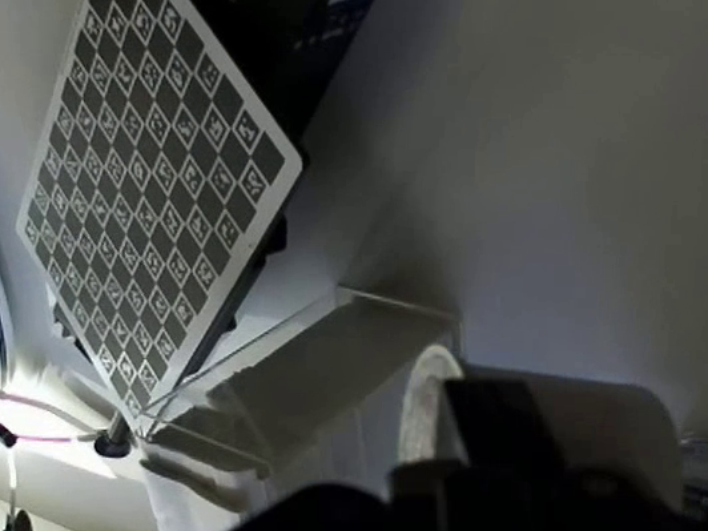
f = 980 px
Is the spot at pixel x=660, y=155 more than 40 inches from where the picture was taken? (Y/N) N.
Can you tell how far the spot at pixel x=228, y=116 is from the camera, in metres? The spot at pixel x=228, y=116 is at a depth of 0.524 metres.
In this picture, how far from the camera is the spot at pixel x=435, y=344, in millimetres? The spot at pixel x=435, y=344 has a depth from the camera of 580 millimetres.
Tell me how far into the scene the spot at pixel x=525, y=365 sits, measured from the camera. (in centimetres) The spot at pixel x=525, y=365 lies at roughly 58.0 centimetres from the camera.
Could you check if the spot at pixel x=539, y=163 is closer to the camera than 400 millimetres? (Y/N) N.
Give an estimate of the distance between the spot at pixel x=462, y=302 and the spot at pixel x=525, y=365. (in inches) The estimated distance from the spot at pixel x=525, y=365 to the spot at pixel x=462, y=302 is 2.1 inches.
